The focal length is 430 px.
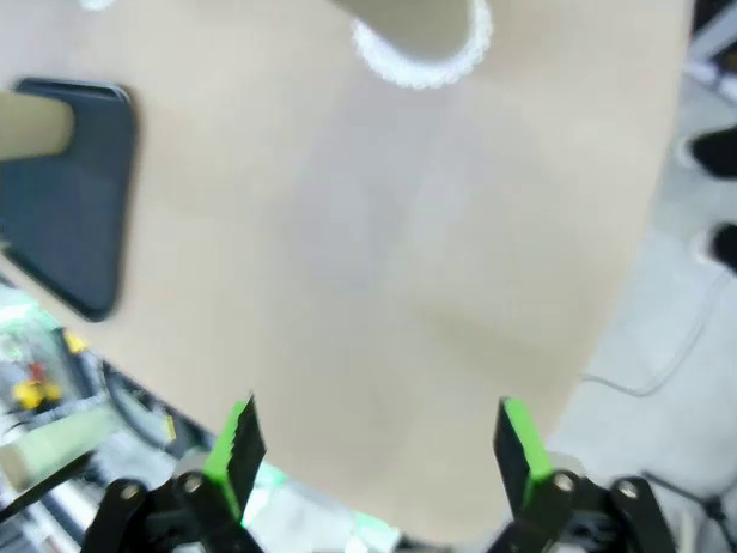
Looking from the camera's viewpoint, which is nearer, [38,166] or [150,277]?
[150,277]

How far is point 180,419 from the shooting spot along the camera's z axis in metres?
0.570

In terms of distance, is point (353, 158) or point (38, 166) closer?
point (353, 158)

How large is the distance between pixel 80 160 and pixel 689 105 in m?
1.337

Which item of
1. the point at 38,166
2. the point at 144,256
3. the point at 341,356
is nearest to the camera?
the point at 341,356

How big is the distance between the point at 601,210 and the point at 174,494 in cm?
28.7

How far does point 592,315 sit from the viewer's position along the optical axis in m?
0.277

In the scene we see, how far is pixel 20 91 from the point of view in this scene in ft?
1.371

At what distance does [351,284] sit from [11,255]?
0.531 metres

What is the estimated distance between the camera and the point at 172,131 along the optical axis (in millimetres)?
353

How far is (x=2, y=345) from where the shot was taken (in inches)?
26.71

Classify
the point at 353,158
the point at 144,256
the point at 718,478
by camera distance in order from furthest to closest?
the point at 718,478, the point at 144,256, the point at 353,158

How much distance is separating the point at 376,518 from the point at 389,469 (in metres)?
0.062

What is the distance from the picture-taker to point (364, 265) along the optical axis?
32.3cm

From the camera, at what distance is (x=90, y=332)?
0.444m

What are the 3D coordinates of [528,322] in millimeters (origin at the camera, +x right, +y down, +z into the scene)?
(114, 32, 292)

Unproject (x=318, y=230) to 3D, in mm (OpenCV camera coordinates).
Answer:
(-38, -35, 329)

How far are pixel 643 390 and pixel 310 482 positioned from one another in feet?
3.621

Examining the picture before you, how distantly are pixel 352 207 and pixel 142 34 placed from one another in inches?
11.47

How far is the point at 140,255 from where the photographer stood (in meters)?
0.392

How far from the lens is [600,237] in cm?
26.6

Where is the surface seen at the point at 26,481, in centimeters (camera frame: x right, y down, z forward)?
(-56.2, 32.9, 48.7)
